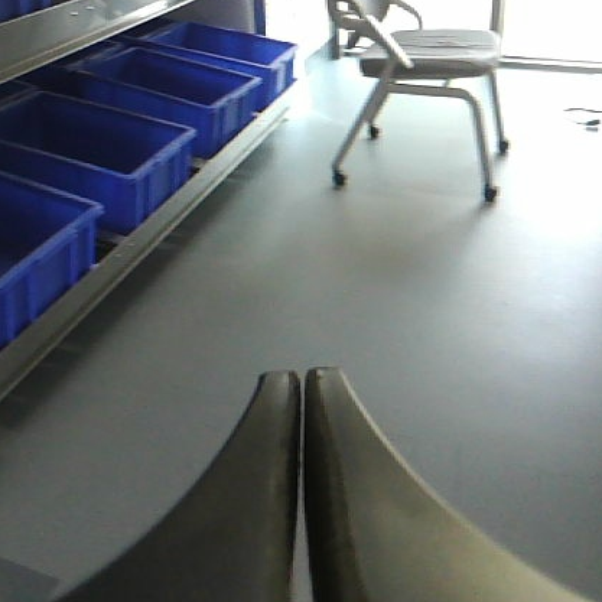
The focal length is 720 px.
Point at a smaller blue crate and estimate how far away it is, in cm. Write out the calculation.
Pixel: (116, 85)
Opposite edges: (78, 78), (247, 122)
Size in the image = √((247 − 78)² + (122 − 78)²) = 175 px
Real size ≈ 52.5 cm
Distance from the camera = focal length × real size ÷ size in the image = 720 × 52.5 ÷ 175 = 216.0 cm
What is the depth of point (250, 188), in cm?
246.3
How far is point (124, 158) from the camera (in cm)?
195.7
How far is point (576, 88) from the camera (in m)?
3.280
